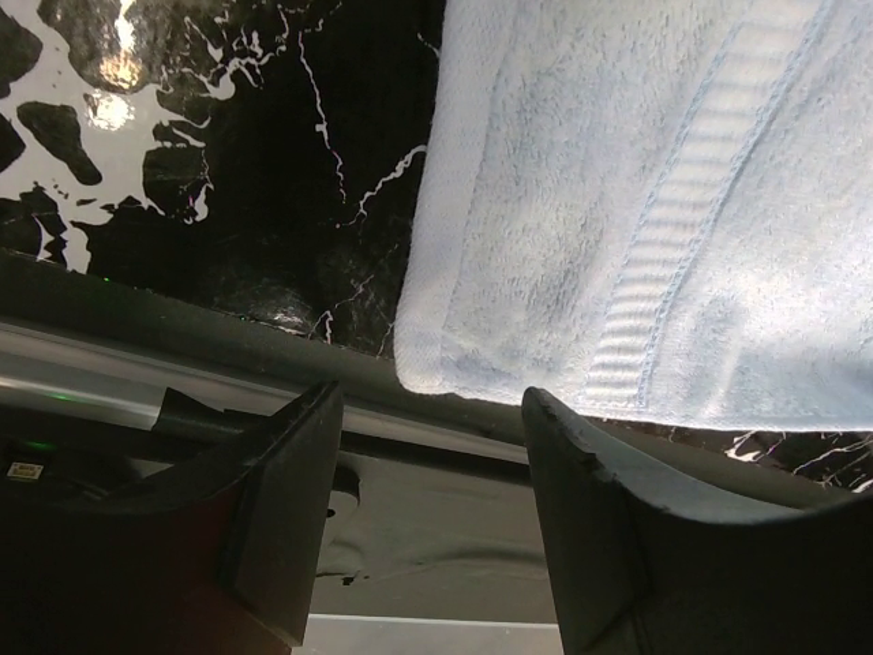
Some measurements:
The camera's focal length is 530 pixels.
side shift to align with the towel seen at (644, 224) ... Right 0.058 m.
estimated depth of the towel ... 0.144 m.
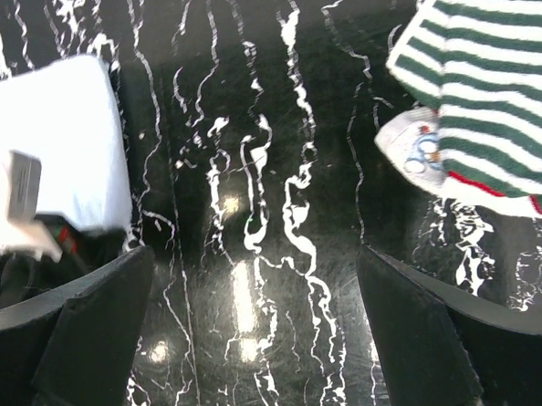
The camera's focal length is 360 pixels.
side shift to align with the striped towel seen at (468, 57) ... Right 0.148 m.
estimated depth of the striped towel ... 0.245 m.
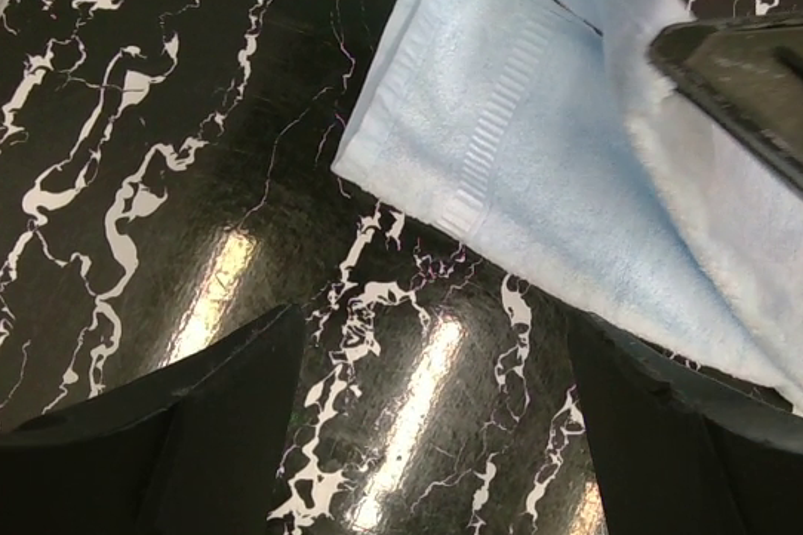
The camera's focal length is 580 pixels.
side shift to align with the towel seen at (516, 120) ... Right 0.044 m.
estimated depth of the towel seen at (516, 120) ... 0.342 m.
